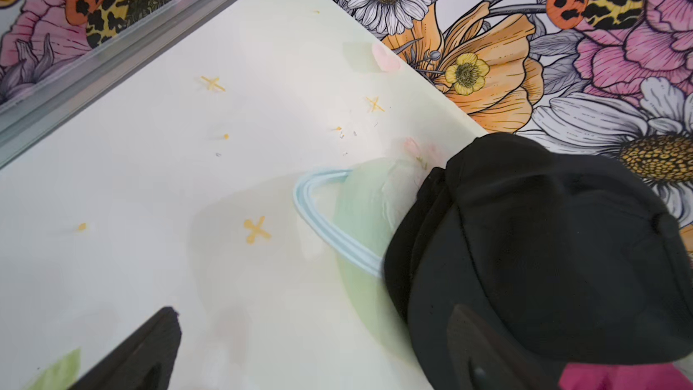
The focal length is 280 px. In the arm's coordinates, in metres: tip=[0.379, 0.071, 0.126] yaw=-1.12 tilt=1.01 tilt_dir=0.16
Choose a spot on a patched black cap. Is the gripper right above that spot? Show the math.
Patched black cap: pixel (536, 236)
Going straight down, the gripper lands at: (242, 322)
Gap right in the picture ≈ 0.187 m
Gap up in the picture ≈ 0.052 m
Picture right, in the arm's axes = (cos(yaw), sin(yaw)) = (cos(-1.12), sin(-1.12)) = (0.436, -0.900)
Picture up, in the arm's axes = (-sin(yaw), cos(yaw)) = (0.900, 0.436)
Move = gap right × picture right + gap up × picture up = 0.187 × (0.436, -0.900) + 0.052 × (0.900, 0.436) = (0.128, -0.146) m
Goal = tip + move = (0.379, 0.071) + (0.128, -0.146) = (0.507, -0.075) m
Distance to move = √(0.128² + (-0.146)²) = 0.194 m
Lined up (within 0.02 m)? 0.194 ≥ 0.02, so no
